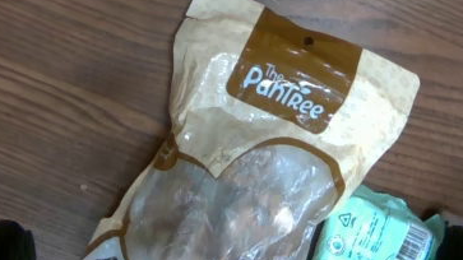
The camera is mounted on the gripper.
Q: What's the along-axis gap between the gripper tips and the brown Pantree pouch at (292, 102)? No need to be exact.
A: roughly 0.15 metres
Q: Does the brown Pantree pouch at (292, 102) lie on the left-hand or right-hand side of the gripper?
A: right
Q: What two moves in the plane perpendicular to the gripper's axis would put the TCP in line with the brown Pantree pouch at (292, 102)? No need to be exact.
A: right 0.04 metres, down 0.04 metres
